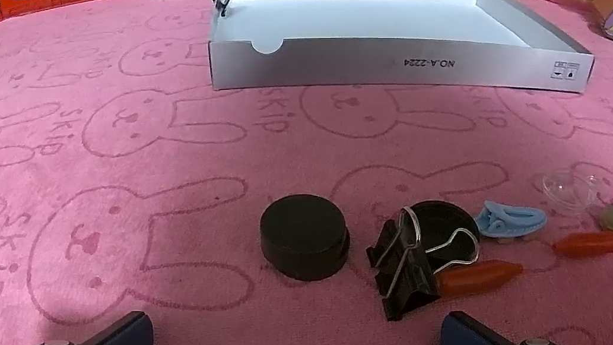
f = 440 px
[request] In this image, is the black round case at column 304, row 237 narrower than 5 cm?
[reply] yes
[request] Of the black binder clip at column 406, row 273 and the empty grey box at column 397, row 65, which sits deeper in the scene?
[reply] the empty grey box
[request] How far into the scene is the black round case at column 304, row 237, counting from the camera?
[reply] about 16.9 cm
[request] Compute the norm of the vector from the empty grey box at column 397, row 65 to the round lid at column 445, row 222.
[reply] about 14.5 cm
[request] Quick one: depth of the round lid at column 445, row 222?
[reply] about 18.4 cm
